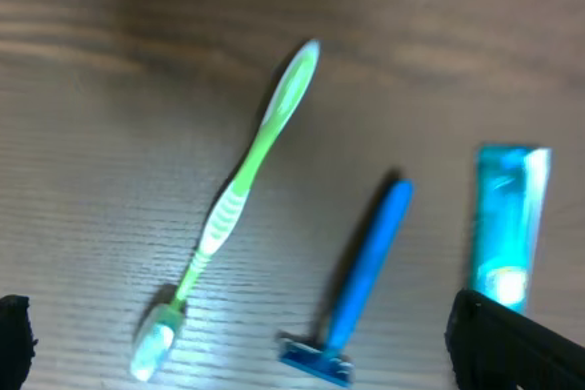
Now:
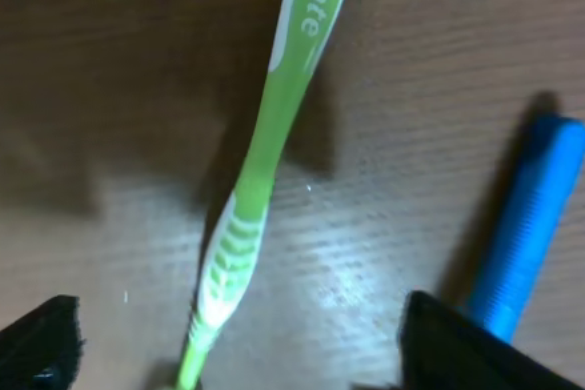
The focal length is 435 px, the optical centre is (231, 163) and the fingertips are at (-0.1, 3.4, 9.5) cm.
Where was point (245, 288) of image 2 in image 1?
[229, 233]
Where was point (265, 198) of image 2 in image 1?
[248, 185]
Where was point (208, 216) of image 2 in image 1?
[215, 195]
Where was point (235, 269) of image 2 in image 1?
[227, 221]
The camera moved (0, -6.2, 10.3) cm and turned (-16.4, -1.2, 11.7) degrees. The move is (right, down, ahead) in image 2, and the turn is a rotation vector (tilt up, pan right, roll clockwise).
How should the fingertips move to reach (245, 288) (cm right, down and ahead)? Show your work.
Match in image 1: (229, 233)
Lens distortion: small
Corrected for the turn = (229, 233) rotated by (16.4, 1.2, -11.7) degrees = (240, 106)
Shift in y = 106 - 288 = -182 px
Pixels from centre = 106 - 163 = -57 px
Depth = (focal length · move down - pixels from centre · move ahead) / shift = (435 · (-6.2) - (-57) · 10.3) / (-182) = (-2697 - (-587.1)) / (-182) = -2109.9 / (-182) = 11.6 cm
Right of the camera = (x - centre x) · depth / focal length = (245 - 231) · 11.6 / 435 = 0.4 cm
Down from the camera = (y - centre y) · depth / focal length = (288 - 163) · 11.6 / 435 = 3.3 cm
From the fingertips = (right, down, depth) - fingertips = (0.4, 3.3, 11.6) - (-0.1, 3.4, 9.5) = (0.5, -0.1, 2.1) cm
Between the fingers? no
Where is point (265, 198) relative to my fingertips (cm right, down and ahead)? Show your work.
Match in image 1: (248, 185)
Lens distortion: small
Corrected for the turn = (248, 185) rotated by (16.4, 1.2, -11.7) degrees = (249, 54)
Shift in y = 54 - 198 = -144 px
Pixels from centre = 54 - 163 = -109 px
Depth = (focal length · move down - pixels from centre · move ahead) / shift = (435 · (-6.2) - (-109) · 10.3) / (-144) = (-2697 - (-1122.7)) / (-144) = -1574.3 / (-144) = 10.9 cm
Right of the camera = (x - centre x) · depth / focal length = (265 - 231) · 10.9 / 435 = 0.9 cm
Down from the camera = (y - centre y) · depth / focal length = (198 - 163) · 10.9 / 435 = 0.9 cm
From the fingertips = (right, down, depth) - fingertips = (0.9, 0.9, 10.9) - (-0.1, 3.4, 9.5) = (1.0, -2.5, 1.4) cm
Between the fingers? no
